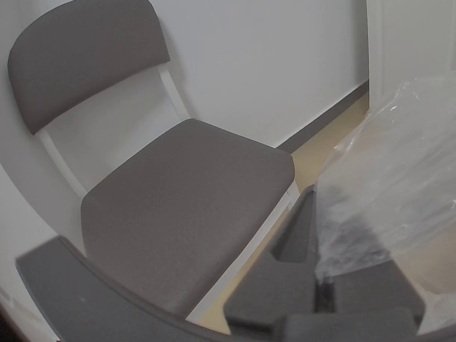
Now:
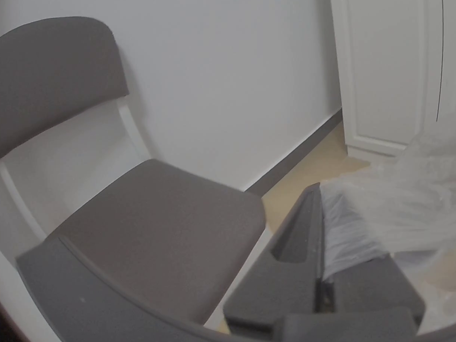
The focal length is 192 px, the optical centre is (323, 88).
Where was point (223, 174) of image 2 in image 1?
[254, 134]
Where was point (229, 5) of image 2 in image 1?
out of view
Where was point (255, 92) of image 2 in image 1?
[287, 60]
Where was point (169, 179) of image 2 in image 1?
[208, 136]
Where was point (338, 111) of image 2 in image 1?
[365, 83]
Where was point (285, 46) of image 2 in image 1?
[318, 15]
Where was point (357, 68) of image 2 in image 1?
[387, 42]
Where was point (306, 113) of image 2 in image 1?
[334, 82]
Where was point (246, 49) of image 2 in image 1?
[280, 18]
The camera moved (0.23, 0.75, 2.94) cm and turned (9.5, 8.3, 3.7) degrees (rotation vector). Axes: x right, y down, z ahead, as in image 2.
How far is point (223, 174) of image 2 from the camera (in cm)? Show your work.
Same point in image 1: (254, 134)
Lens distortion: too large to triangulate
Depth by eye ≈ 60.7 cm
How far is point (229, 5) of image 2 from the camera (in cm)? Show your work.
Same point in image 1: out of view, so can't triangulate
Depth by eye ≈ 57.4 cm
